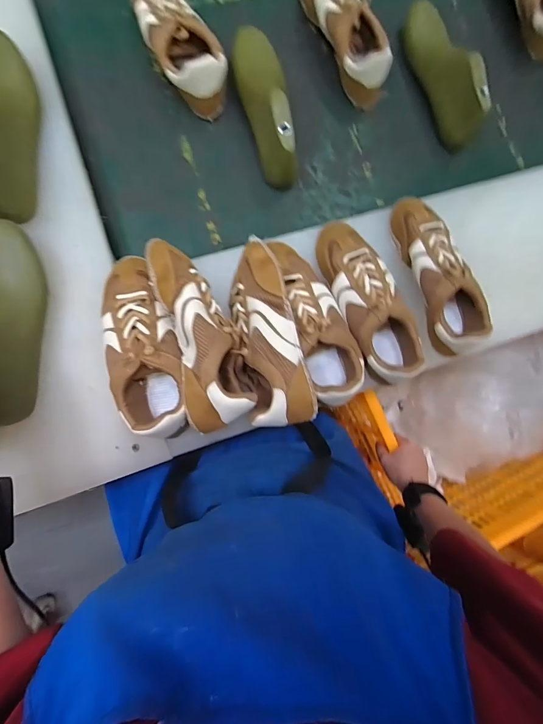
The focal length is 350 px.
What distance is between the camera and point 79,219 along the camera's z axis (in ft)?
1.50

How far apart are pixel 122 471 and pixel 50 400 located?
5.00 inches

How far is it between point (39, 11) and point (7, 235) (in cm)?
38.5

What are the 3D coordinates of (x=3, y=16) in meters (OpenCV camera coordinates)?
(-0.478, -0.617, 0.617)

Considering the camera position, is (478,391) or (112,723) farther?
(478,391)

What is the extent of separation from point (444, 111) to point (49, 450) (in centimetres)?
77.5

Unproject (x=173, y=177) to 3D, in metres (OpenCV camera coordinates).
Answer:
(-0.148, -0.279, 0.521)

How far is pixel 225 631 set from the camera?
183mm

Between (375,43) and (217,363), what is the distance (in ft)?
1.85

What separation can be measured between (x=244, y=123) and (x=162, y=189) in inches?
6.54

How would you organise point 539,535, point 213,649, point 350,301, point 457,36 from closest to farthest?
point 213,649, point 350,301, point 457,36, point 539,535

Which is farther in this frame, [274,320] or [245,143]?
[245,143]

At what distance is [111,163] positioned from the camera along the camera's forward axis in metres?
0.51

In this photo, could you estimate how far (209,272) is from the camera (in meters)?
0.50

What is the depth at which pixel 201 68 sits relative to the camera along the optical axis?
18.50 inches

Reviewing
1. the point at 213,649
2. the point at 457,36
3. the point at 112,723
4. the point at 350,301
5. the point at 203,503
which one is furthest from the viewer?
the point at 457,36

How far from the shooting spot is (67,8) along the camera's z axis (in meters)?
0.51

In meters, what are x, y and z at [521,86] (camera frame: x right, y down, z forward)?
(0.466, -0.514, 0.644)

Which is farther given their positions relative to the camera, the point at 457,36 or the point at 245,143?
the point at 457,36

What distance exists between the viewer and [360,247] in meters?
0.45

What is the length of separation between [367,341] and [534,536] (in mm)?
1053

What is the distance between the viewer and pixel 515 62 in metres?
0.64

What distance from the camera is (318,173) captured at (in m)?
0.55
